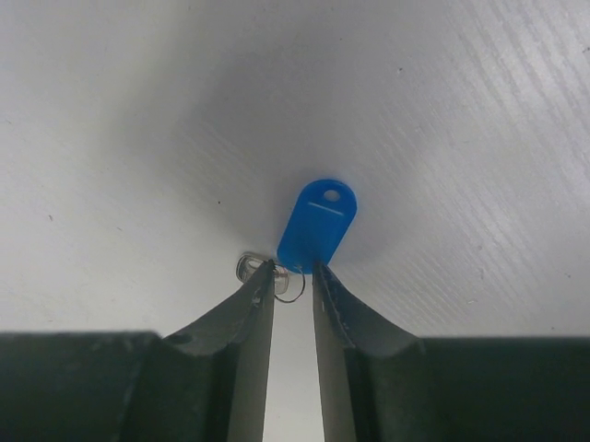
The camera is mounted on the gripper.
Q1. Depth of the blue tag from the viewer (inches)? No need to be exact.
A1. 5 in

